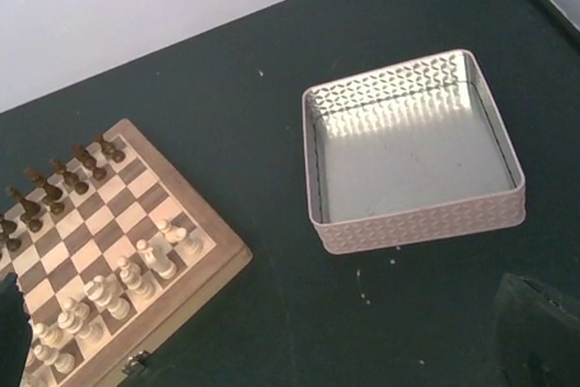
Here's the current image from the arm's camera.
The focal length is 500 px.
Q1. Does aligning the hand with the pale pawn at (153,257) involve moving right?
A1. Nope.

Q2. what is distance of the pale pawn at (153,257) to the camera
Report lengths in millimeters.
A2. Approximately 465 mm.

